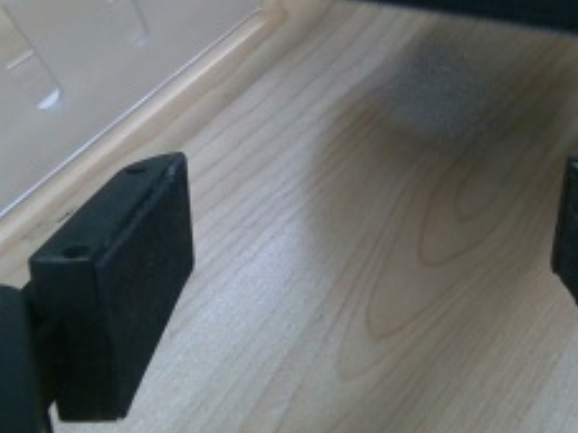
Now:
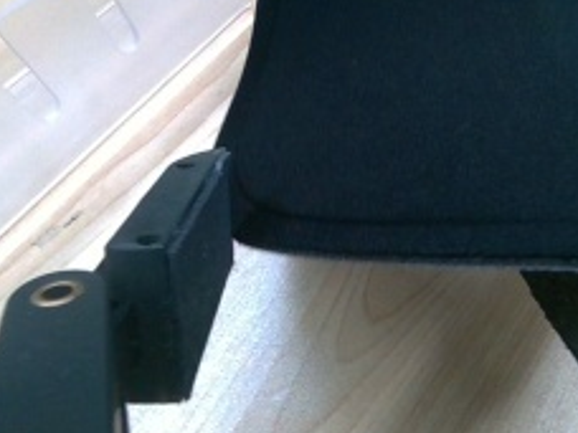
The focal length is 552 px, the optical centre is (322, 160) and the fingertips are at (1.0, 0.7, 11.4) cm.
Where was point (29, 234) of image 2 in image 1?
[18, 226]
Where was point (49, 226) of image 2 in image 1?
[41, 220]
